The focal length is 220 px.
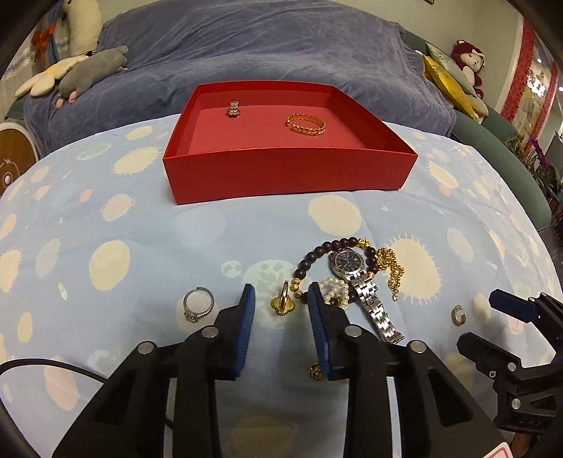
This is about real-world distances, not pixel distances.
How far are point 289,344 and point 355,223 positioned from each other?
117 mm

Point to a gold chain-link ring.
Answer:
[305, 123]

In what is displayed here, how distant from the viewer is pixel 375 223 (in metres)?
0.19

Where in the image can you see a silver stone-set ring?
(197, 305)

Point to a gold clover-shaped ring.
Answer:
(280, 302)

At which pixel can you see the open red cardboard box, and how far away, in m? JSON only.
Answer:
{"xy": [281, 175], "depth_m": 0.176}

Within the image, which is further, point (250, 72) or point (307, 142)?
point (250, 72)

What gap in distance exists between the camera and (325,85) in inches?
12.31

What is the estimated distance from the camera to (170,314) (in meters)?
0.12

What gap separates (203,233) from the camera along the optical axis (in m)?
0.16

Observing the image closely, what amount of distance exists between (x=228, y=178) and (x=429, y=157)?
0.35 metres

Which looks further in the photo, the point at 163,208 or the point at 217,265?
the point at 163,208

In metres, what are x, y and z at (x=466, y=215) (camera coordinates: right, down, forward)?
(0.255, -0.030, 0.222)

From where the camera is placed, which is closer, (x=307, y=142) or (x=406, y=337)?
(x=406, y=337)

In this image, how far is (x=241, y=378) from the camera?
0.10 metres

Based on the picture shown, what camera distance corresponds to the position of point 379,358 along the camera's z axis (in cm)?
6.1

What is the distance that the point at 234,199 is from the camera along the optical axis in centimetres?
18.4

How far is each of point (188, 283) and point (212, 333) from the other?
0.07m

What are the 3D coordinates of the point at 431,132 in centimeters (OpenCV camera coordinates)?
(75.1, -52.8, 81.9)

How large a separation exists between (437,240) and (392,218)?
5.8 cm

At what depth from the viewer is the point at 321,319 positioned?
8.7cm
